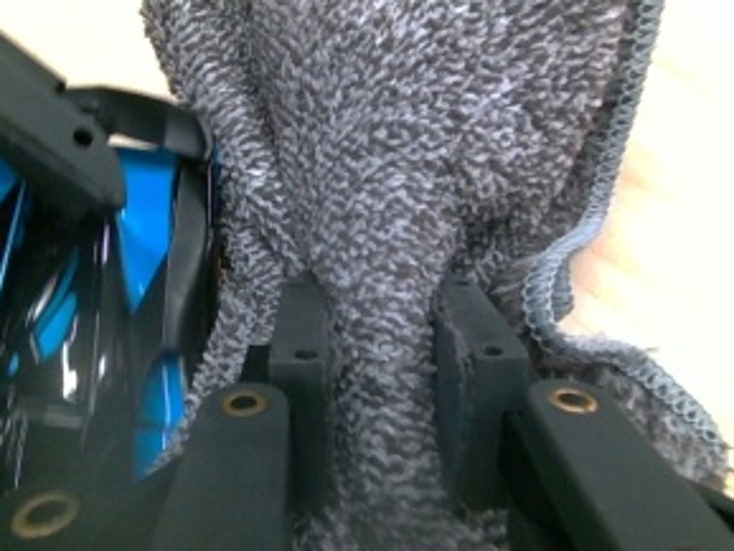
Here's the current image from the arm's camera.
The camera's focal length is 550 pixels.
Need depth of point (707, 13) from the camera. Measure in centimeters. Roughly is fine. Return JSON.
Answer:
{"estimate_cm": 16}
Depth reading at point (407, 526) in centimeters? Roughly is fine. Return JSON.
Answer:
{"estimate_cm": 7}
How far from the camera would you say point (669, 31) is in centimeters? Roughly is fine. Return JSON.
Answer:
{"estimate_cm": 16}
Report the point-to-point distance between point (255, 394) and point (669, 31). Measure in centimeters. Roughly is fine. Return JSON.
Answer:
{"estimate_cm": 16}
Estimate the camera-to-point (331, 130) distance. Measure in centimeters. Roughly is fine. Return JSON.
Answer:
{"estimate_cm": 8}
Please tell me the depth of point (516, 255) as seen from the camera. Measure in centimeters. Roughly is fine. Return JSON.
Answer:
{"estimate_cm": 9}
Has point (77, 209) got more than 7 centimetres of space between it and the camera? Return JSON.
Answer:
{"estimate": true}
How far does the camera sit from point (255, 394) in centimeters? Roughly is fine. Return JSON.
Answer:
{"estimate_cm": 6}
